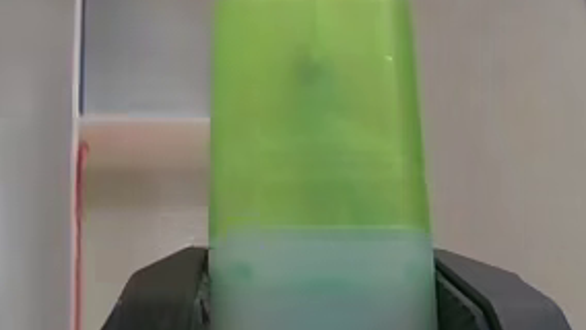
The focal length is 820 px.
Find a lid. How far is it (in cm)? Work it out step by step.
Pixel: (316, 112)
Endpoints: (210, 111), (416, 103)
Span in the image = sqrt((416 - 210)^2 + (111 - 103)^2) = 206 px
True span ≈ 2.4 cm
Distance from the camera = focal length * true span / span in the image = 820 * 2.4 / 206 = 9.6 cm
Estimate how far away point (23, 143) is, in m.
0.167
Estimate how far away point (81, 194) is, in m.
0.160
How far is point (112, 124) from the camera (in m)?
0.160
